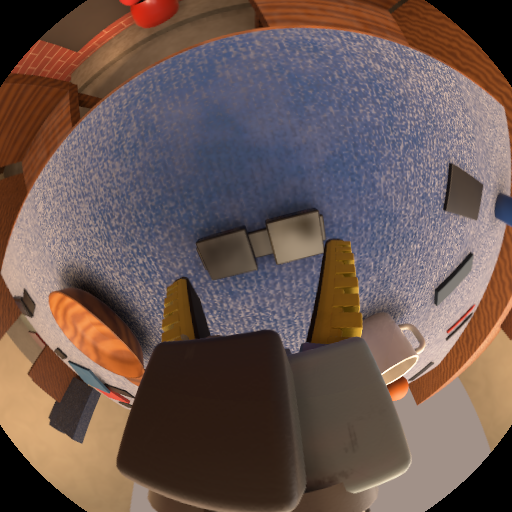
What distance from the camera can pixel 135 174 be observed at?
0.147 m

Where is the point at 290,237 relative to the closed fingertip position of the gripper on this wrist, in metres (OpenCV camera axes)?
(0.030, -0.031, 0.023)

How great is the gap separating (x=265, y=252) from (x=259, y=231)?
0.89 inches

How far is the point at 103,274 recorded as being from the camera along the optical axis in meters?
0.202

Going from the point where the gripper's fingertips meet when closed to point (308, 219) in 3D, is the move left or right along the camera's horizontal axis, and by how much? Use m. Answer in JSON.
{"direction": "right", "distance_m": 0.045}

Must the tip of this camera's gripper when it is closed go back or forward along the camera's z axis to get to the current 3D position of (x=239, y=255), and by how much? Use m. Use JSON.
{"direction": "forward", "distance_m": 0.031}

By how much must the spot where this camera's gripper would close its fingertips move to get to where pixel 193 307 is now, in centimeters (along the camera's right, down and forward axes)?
(-3.9, 1.7, -3.7)

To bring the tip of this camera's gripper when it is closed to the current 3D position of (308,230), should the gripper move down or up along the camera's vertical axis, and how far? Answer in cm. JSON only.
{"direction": "up", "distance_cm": 3.7}

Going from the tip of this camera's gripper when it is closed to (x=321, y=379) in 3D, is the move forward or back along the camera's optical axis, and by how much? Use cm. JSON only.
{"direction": "back", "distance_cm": 10.3}

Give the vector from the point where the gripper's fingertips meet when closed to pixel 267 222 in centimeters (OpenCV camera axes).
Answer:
(0.9, -4.3, 1.8)

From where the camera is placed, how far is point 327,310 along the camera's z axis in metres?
0.072

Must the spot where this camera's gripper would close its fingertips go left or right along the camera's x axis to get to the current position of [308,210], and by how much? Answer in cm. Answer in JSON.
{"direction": "right", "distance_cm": 4.6}

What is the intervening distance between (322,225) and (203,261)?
0.121 metres

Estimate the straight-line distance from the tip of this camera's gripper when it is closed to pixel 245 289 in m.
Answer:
0.073

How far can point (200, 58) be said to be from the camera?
9.5cm

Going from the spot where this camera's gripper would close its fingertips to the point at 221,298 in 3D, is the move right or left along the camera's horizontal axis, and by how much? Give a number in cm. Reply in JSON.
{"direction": "left", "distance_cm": 4.3}

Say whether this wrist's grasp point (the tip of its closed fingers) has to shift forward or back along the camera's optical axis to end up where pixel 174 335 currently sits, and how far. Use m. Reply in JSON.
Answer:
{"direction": "back", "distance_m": 0.060}

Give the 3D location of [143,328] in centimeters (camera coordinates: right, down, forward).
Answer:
(-18.6, 12.0, 25.0)

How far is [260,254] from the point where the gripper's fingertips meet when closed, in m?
0.044

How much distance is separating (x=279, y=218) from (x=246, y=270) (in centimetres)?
6.0
